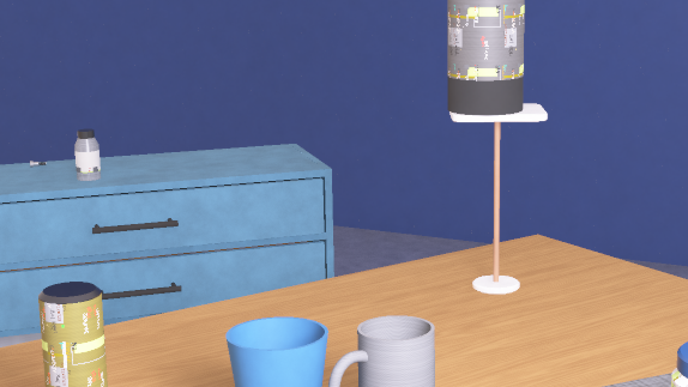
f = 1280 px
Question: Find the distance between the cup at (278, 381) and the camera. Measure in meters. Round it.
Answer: 1.1 m

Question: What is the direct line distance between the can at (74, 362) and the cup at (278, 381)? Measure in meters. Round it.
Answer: 0.2 m

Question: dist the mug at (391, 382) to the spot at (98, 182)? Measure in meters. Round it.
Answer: 1.3 m

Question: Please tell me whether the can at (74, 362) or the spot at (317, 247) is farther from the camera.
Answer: the spot at (317, 247)

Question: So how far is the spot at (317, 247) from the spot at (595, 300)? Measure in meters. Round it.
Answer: 1.0 m

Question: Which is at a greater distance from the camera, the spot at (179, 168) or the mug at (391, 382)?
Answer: the spot at (179, 168)

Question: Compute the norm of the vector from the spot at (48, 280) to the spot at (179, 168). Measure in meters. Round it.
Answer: 0.3 m

